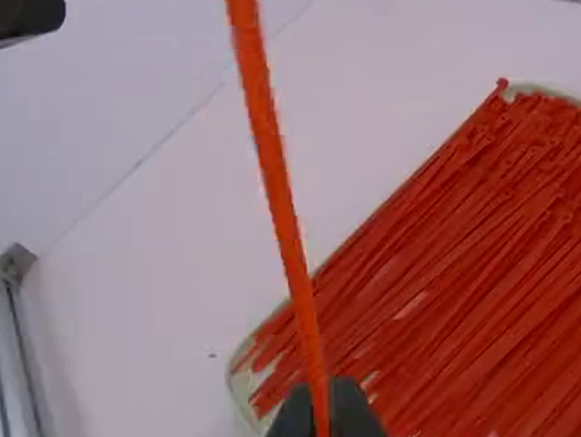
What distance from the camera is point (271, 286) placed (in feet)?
1.785

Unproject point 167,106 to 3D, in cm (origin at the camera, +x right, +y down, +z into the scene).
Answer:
(-16.8, -15.4, 80.4)

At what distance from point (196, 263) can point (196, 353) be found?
4.31 inches

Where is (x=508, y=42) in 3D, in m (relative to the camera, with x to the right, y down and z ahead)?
(0.222, -0.179, 0.574)

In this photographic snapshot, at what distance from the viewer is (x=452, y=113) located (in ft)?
1.815

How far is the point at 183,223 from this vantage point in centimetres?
67.8

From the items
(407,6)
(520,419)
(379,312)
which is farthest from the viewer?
(407,6)

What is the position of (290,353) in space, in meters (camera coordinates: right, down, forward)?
(0.000, 0.110, 0.482)

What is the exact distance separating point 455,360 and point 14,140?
1.955 feet

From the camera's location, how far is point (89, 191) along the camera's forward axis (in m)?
0.805

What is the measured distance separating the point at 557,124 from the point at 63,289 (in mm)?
587

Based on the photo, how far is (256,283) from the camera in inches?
21.91

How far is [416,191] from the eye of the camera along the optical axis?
0.506 meters

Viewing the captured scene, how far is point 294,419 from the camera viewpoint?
78 mm

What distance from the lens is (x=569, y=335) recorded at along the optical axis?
36.5 cm

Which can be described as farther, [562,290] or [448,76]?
[448,76]

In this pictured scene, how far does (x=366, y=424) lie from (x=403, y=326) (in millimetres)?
373

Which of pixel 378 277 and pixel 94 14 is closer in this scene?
pixel 378 277

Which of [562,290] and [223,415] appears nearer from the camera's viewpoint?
[562,290]

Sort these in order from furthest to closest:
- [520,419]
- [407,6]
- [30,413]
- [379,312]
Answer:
[407,6] > [30,413] > [379,312] > [520,419]

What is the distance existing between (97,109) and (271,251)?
34.6 centimetres

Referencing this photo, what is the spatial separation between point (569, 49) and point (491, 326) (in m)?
0.290

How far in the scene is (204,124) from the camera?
79.3 cm
